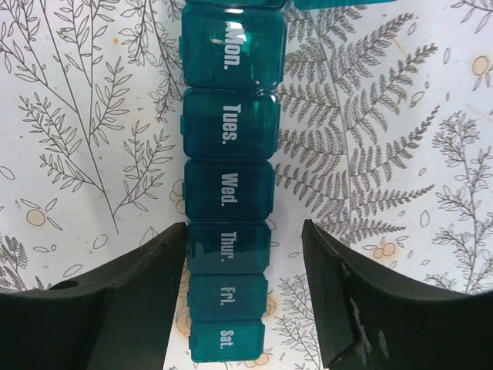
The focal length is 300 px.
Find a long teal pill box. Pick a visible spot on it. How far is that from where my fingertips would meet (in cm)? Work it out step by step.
Where the fingertips would meet: at (243, 227), depth ≈ 14.9 cm
Long teal pill box: at (232, 46), depth ≈ 11.3 cm
Forward = object depth - fingertip depth = 11.3 - 14.9 = -3.6 cm
Right of the fingertips ≈ -0.4 cm
Down from the fingertips ≈ -7.2 cm
Distance = sqrt(forward^2 + right^2 + down^2) = sqrt((-3.6)^2 + (-0.4)^2 + (-7.2)^2) = 8.1 cm
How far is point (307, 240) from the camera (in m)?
0.138
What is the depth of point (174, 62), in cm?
13.5
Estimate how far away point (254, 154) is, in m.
0.129
